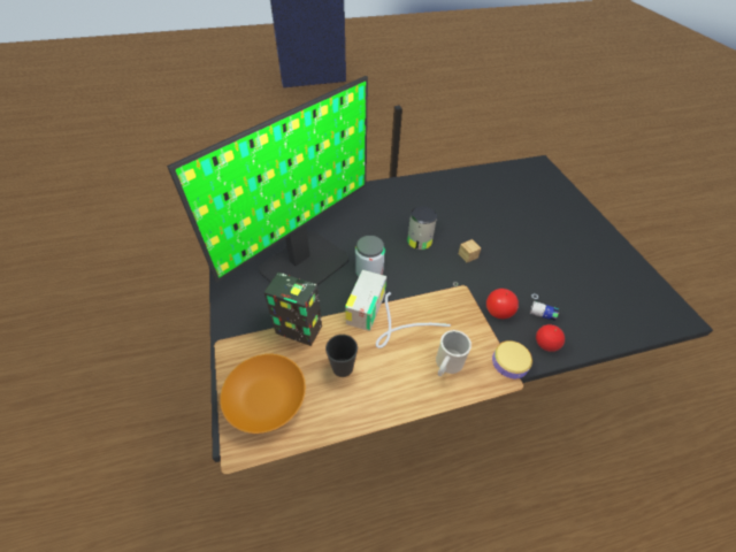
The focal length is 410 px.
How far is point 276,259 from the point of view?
1.159 metres

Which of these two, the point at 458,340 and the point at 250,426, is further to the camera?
the point at 458,340

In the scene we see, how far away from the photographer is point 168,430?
5.088 ft

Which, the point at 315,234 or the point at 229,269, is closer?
the point at 229,269

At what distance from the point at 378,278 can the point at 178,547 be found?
1113mm

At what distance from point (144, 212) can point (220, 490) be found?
165.8 cm

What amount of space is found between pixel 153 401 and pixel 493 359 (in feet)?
4.488

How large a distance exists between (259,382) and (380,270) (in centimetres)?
42.0

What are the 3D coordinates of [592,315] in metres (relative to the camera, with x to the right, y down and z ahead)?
(0.588, 0.104, 1.062)

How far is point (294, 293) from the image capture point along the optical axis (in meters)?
0.880

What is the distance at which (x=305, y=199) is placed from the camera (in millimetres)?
1004

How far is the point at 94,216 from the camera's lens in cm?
232.7

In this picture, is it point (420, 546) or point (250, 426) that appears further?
point (420, 546)

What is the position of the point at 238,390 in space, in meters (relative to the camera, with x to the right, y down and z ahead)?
(-0.286, 0.253, 0.899)

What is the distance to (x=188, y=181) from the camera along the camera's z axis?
735 mm

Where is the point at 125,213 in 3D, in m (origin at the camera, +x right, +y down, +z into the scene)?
(-1.400, -0.363, 2.350)

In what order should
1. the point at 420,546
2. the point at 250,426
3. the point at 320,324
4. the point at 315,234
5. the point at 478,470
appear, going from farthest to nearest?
1. the point at 478,470
2. the point at 420,546
3. the point at 315,234
4. the point at 320,324
5. the point at 250,426

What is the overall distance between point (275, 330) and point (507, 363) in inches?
21.81

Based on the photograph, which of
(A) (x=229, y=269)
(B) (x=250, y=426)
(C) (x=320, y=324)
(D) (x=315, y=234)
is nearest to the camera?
(B) (x=250, y=426)

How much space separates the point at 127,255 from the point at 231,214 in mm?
1612

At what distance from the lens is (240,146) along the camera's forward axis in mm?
781

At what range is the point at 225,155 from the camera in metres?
0.767

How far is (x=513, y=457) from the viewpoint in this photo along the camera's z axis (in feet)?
4.954
